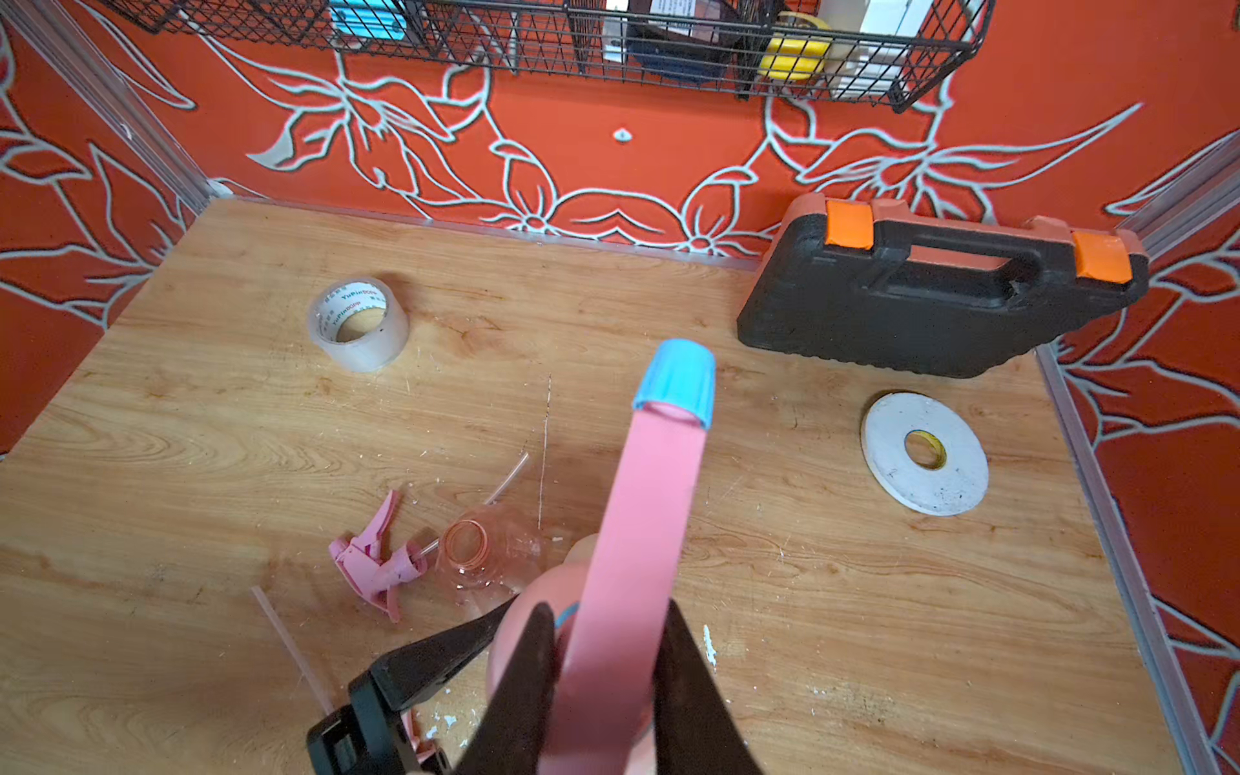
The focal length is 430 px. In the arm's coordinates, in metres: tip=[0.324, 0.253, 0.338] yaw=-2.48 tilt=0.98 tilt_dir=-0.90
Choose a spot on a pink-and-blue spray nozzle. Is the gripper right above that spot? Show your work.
Pink-and-blue spray nozzle: at (644, 511)
Going straight down, the gripper lands at: (609, 625)
Offset right in the image ≈ 0.006 m
Offset up in the image ≈ 0.016 m
Image right, in the arm's axes = (cos(yaw), sin(yaw)) = (cos(-2.48), sin(-2.48)) = (-0.789, -0.614)
Image up, in the arm's axes = (-sin(yaw), cos(yaw)) = (0.614, -0.789)
Move = offset right × image right + offset up × image up = 0.006 × (-0.789, -0.614) + 0.016 × (0.614, -0.789) = (0.005, -0.016) m
Target = tip + move = (0.324, 0.253) + (0.005, -0.016) = (0.329, 0.237) m
Distance to move = √(0.005² + (-0.016)²) = 0.017 m
Lined up (within 0.02 m)? 0.017 < 0.02, so yes
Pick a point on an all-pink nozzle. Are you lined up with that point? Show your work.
All-pink nozzle: at (376, 567)
Going straight down, the gripper lands at: (609, 625)
Offset right in the image ≈ -0.211 m
Offset up in the image ≈ 0.051 m
Image right, in the arm's axes = (cos(yaw), sin(yaw)) = (cos(-2.48), sin(-2.48)) = (-0.789, -0.614)
Image up, in the arm's axes = (-sin(yaw), cos(yaw)) = (0.614, -0.789)
Move = offset right × image right + offset up × image up = -0.211 × (-0.789, -0.614) + 0.051 × (0.614, -0.789) = (0.198, 0.089) m
Target = tip + move = (0.324, 0.253) + (0.198, 0.089) = (0.522, 0.342) m
Distance to move = √(0.198² + 0.089²) = 0.217 m
Lined up (within 0.02 m)? 0.217 ≥ 0.02, so no
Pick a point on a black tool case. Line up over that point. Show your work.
Black tool case: at (932, 301)
Going straight down, the gripper lands at: (609, 625)
Offset right in the image ≈ 0.278 m
Offset up in the image ≈ 0.238 m
Image right, in the arm's axes = (cos(yaw), sin(yaw)) = (cos(-2.48), sin(-2.48)) = (-0.789, -0.614)
Image up, in the arm's axes = (-sin(yaw), cos(yaw)) = (0.614, -0.789)
Move = offset right × image right + offset up × image up = 0.278 × (-0.789, -0.614) + 0.238 × (0.614, -0.789) = (-0.073, -0.358) m
Target = tip + move = (0.324, 0.253) + (-0.073, -0.358) = (0.251, -0.105) m
Distance to move = √((-0.073)² + (-0.358)²) = 0.365 m
Lined up already (within 0.02 m)? 0.365 ≥ 0.02, so no
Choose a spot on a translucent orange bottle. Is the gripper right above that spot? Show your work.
Translucent orange bottle: at (491, 550)
Going straight down, the gripper lands at: (609, 625)
Offset right in the image ≈ -0.085 m
Offset up in the image ≈ 0.049 m
Image right, in the arm's axes = (cos(yaw), sin(yaw)) = (cos(-2.48), sin(-2.48)) = (-0.789, -0.614)
Image up, in the arm's axes = (-sin(yaw), cos(yaw)) = (0.614, -0.789)
Move = offset right × image right + offset up × image up = -0.085 × (-0.789, -0.614) + 0.049 × (0.614, -0.789) = (0.097, 0.014) m
Target = tip + move = (0.324, 0.253) + (0.097, 0.014) = (0.421, 0.267) m
Distance to move = √(0.097² + 0.014²) = 0.098 m
Lined up (within 0.02 m)? 0.098 ≥ 0.02, so no
